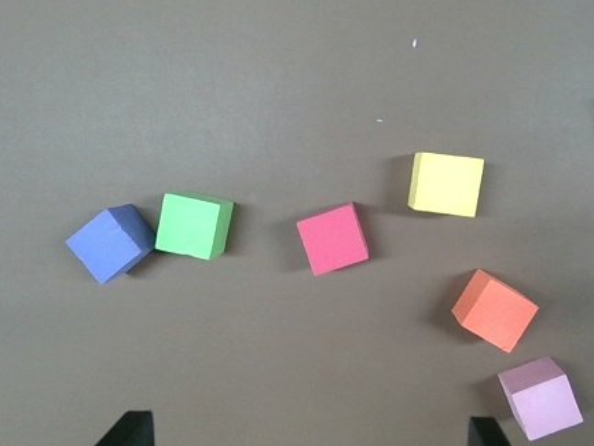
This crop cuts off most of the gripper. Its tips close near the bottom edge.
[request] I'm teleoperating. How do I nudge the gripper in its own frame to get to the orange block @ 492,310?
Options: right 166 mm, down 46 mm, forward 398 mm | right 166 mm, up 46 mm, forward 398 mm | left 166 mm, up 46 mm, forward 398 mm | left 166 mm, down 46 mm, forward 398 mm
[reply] right 166 mm, down 46 mm, forward 398 mm
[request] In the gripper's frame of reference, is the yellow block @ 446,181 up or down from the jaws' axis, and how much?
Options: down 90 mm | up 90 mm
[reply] up 90 mm
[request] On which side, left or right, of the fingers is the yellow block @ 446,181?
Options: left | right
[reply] right
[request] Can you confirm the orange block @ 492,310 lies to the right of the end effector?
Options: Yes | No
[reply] Yes
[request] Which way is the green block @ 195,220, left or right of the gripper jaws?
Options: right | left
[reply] left
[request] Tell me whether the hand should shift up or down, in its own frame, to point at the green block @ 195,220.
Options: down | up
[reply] up
